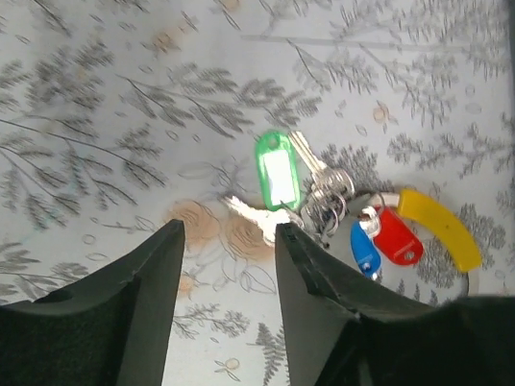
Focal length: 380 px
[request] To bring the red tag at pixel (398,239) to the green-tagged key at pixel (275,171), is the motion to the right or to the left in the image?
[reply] Left
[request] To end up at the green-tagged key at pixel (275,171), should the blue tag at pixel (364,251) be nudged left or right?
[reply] Left
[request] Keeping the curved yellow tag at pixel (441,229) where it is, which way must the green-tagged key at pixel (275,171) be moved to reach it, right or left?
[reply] Right
